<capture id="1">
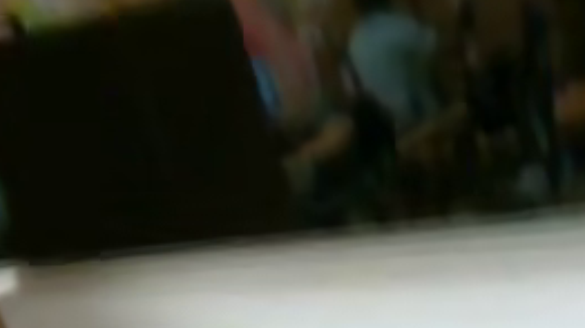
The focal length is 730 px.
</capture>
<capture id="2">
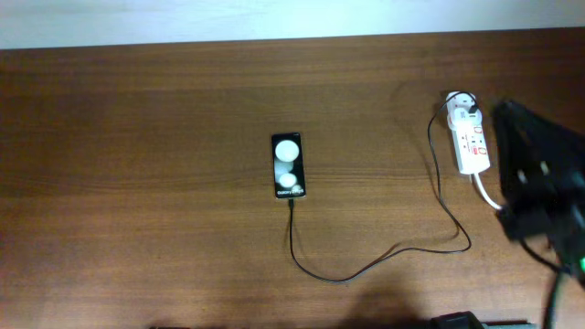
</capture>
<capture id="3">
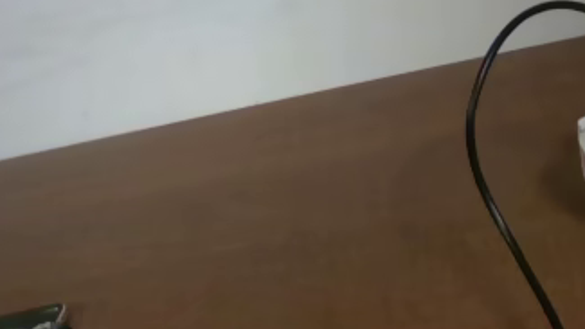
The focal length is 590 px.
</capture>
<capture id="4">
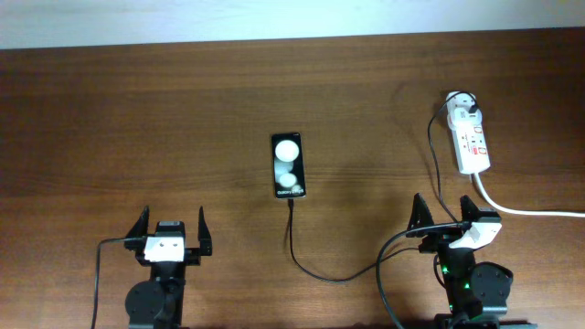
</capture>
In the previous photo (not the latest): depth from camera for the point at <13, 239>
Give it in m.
Roughly 0.56 meters.
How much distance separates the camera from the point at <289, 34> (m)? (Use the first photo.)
That's 3.40 meters.
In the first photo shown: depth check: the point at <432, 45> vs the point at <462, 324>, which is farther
That would be the point at <432, 45>.
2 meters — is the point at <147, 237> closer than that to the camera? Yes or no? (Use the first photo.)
yes
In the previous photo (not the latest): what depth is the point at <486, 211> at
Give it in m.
Estimated at 0.39 meters.
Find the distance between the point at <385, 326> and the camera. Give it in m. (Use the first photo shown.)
It's 0.80 meters away.
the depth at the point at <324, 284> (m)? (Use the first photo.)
0.83 meters, roughly.
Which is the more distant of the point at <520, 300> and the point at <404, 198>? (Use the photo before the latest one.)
That's the point at <404, 198>.
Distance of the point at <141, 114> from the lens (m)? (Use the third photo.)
The point at <141, 114> sits about 0.68 meters away.
